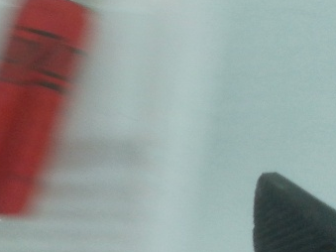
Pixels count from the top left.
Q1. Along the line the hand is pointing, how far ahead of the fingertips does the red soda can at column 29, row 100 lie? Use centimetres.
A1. around 15.1 centimetres

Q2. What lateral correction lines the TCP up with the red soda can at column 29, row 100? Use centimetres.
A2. 4.8 centimetres left

